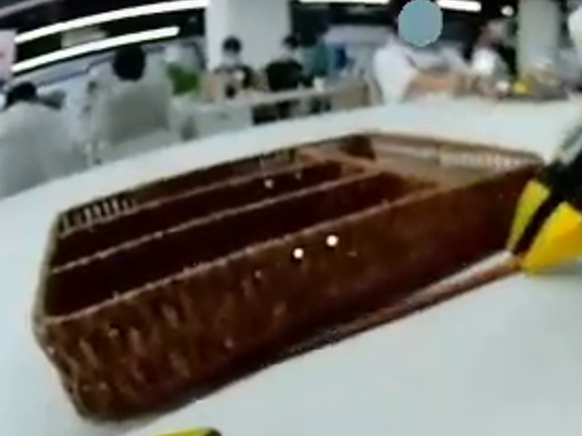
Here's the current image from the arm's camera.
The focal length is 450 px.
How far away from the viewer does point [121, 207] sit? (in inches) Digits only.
16.0
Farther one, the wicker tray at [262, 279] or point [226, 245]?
point [226, 245]
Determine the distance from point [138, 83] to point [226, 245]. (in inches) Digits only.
87.9
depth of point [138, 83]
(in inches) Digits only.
88.1
